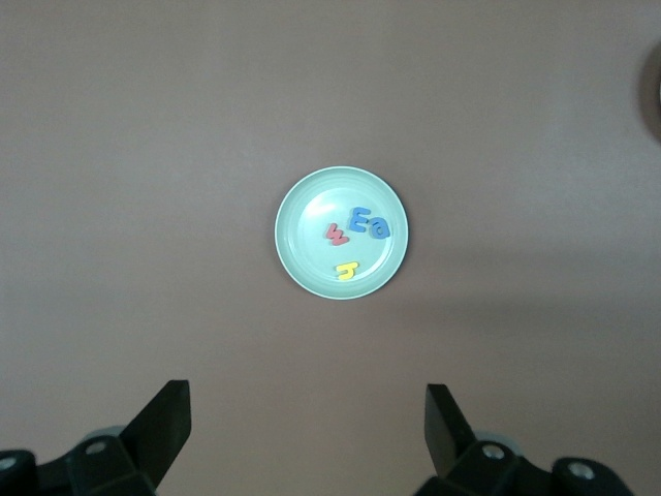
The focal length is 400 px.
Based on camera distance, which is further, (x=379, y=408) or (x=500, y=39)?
(x=379, y=408)

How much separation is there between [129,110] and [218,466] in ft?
2.005

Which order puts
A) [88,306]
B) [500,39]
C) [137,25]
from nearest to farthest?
1. [500,39]
2. [137,25]
3. [88,306]

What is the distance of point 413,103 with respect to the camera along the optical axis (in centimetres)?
59.7

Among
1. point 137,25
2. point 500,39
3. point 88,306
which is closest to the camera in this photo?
point 500,39

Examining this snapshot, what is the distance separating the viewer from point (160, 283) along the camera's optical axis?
658 millimetres

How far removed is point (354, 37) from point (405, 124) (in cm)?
14.9

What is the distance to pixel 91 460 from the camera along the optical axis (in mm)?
99

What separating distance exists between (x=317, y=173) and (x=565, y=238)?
15.22 inches

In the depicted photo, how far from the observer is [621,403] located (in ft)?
2.039

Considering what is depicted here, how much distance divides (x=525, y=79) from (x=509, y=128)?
73mm

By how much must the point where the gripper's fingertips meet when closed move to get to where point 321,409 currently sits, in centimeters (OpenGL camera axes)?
(-0.9, -19.8, -49.7)

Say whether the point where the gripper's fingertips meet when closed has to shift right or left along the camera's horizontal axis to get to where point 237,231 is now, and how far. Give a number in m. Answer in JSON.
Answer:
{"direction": "left", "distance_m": 0.144}

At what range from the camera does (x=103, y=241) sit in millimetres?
657

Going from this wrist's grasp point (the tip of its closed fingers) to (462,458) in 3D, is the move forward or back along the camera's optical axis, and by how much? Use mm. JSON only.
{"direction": "back", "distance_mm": 59}

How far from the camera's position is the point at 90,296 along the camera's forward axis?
26.35 inches

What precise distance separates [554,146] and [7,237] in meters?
0.889

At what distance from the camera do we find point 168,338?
26.26 inches

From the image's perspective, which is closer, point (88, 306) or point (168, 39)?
point (168, 39)

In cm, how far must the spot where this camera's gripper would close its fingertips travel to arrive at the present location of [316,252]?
46.8

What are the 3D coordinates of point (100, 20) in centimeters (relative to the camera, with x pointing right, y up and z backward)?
(-36.4, 36.3, -62.0)

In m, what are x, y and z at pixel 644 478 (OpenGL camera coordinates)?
(0.493, -0.358, -0.632)

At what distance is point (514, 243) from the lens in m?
0.607

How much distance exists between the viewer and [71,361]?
26.95 inches

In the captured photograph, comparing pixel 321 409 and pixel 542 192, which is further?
pixel 321 409

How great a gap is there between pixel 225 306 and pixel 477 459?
1.943ft

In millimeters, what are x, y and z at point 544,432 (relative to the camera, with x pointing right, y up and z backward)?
(339, -289, -636)
